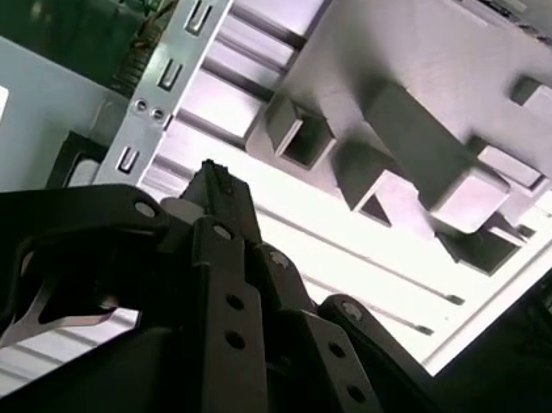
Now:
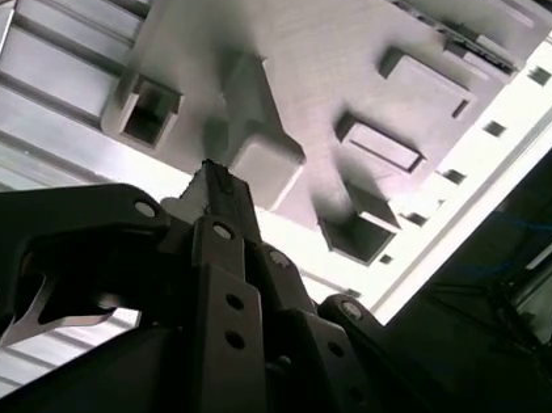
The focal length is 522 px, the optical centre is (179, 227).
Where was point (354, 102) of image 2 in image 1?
[483, 126]
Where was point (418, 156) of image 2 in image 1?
[540, 175]
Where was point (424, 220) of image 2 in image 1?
[532, 233]
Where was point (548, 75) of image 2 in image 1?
out of view
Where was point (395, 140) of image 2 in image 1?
[520, 161]
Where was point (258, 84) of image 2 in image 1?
[425, 114]
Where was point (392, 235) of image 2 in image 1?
[517, 248]
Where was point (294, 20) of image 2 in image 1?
[439, 52]
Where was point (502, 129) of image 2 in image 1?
out of view
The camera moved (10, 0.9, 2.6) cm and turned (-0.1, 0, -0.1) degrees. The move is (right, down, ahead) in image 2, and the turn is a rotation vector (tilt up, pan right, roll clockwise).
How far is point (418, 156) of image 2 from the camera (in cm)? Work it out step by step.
Same point in image 1: (540, 175)
Lens distortion: too large to triangulate
Depth by eye ≈ 34.0 cm
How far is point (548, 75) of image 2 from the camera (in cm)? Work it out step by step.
Same point in image 1: out of view, so can't triangulate
Depth by eye ≈ 32.5 cm
